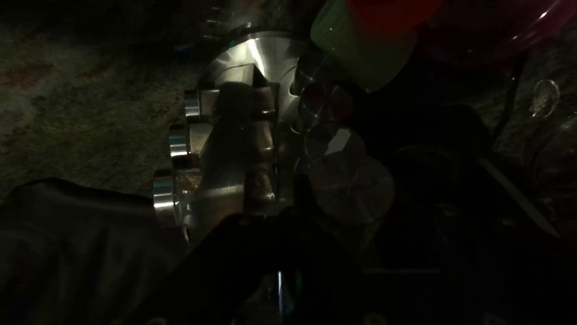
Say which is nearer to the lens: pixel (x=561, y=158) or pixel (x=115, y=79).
pixel (x=115, y=79)
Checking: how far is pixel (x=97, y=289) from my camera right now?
52.2 centimetres
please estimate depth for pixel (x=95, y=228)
54.0 centimetres
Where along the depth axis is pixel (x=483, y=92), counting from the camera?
43.1 centimetres
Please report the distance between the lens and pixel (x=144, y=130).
43.7 centimetres
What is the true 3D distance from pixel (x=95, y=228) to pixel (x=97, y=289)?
9.5 centimetres
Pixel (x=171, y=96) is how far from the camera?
40.4 centimetres
